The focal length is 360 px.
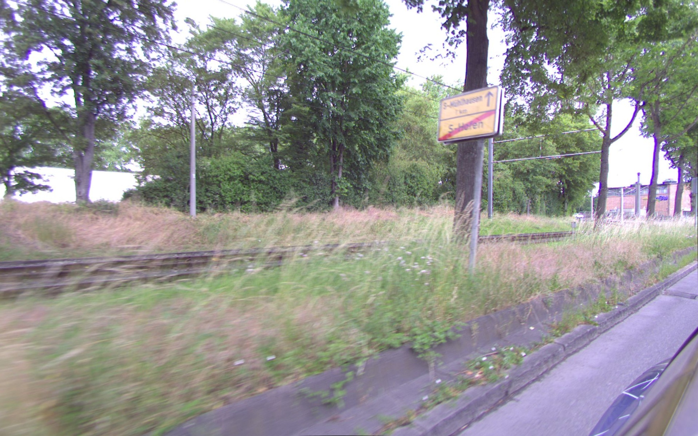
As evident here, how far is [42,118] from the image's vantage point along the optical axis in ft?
52.9

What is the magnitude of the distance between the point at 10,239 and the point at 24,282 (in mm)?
4569

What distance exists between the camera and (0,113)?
14331 mm

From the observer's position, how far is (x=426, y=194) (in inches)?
1107

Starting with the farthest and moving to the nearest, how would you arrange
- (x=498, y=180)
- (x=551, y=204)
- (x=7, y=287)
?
(x=551, y=204), (x=498, y=180), (x=7, y=287)

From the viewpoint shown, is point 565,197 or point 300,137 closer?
point 300,137

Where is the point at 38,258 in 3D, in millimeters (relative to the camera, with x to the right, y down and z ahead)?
(-8752, 1245, 10333)

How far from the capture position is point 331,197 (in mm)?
20762

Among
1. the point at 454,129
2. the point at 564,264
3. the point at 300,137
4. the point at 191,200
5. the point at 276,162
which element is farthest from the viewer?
the point at 300,137

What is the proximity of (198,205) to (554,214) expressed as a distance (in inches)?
1769

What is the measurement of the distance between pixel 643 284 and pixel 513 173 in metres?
31.9

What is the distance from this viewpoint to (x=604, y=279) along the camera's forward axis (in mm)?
5588

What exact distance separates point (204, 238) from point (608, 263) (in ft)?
43.4

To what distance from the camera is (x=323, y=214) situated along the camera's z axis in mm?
20187

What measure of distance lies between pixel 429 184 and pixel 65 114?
22326mm

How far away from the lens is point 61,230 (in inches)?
456

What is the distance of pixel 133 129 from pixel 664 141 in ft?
91.2

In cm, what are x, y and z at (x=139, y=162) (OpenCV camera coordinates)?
(-1148, -278, 2017)

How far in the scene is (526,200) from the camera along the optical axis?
126 ft

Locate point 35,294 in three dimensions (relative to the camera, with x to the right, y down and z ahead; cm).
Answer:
(-582, 147, 681)

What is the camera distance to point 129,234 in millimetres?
12943

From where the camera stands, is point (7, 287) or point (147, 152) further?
point (147, 152)

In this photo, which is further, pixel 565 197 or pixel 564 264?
pixel 565 197
